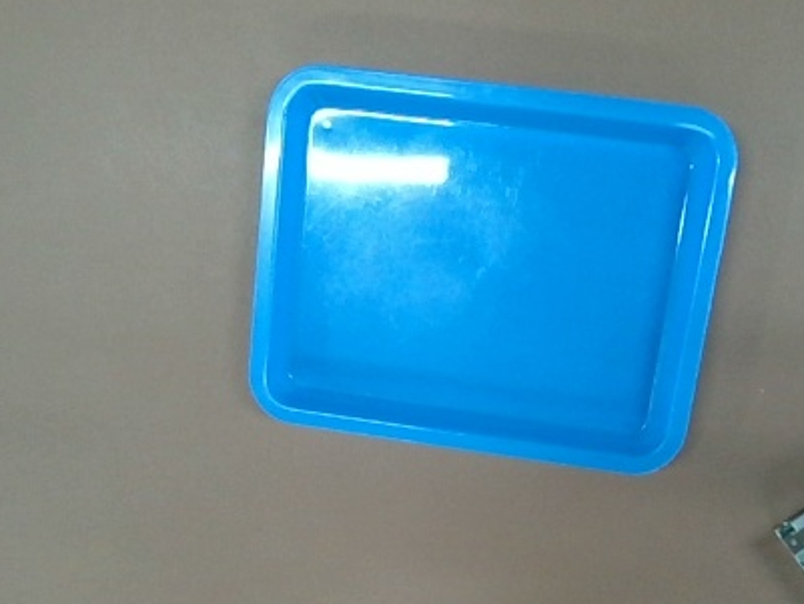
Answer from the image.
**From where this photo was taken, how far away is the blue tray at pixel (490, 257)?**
approx. 59.1 cm

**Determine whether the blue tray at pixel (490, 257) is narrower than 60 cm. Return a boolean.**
true

